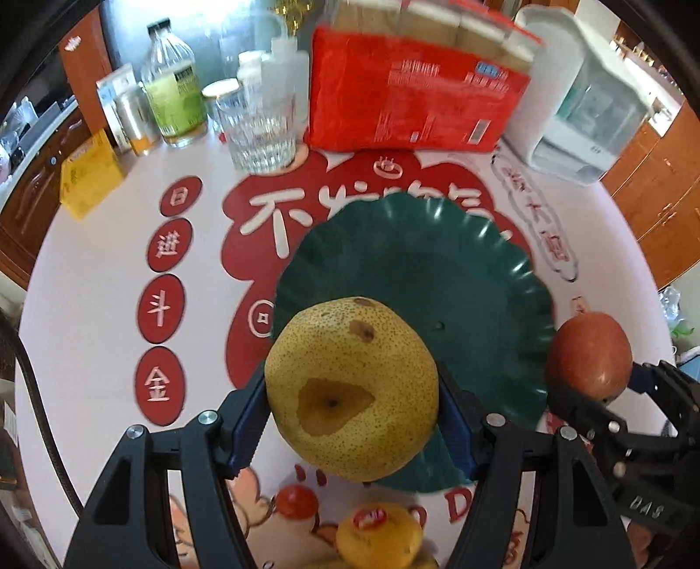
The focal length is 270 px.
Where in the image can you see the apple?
(589,355)

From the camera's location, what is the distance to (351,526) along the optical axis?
0.114m

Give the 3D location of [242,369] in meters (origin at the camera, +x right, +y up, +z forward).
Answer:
(-0.078, -0.053, 0.182)

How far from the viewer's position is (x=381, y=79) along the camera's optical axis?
0.635ft

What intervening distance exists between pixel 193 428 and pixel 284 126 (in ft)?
0.909

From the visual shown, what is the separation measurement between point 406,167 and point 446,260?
13.7 cm

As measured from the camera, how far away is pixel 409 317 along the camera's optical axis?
203 mm

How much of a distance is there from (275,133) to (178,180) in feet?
0.438

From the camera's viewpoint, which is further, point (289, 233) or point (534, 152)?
point (534, 152)

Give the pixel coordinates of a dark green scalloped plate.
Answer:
(420, 272)

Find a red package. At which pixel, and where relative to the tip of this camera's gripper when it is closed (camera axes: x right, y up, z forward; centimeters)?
(411, 92), offset (6.5, 24.5, 8.2)

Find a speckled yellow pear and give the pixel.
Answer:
(350, 390)

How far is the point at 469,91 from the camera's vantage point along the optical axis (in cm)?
21.5

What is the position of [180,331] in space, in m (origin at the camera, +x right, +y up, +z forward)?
(-0.137, -0.028, 0.188)

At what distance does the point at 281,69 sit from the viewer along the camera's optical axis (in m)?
0.223

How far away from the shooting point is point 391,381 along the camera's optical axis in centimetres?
8.0

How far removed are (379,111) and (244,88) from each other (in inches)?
7.57

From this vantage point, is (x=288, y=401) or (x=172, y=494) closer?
(x=288, y=401)

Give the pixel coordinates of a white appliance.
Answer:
(582, 101)

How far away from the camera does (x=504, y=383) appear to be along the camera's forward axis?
0.185 metres

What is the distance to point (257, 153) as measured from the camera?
245 mm

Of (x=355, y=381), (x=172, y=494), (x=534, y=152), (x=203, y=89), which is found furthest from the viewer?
(x=534, y=152)

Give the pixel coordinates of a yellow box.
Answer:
(88,175)
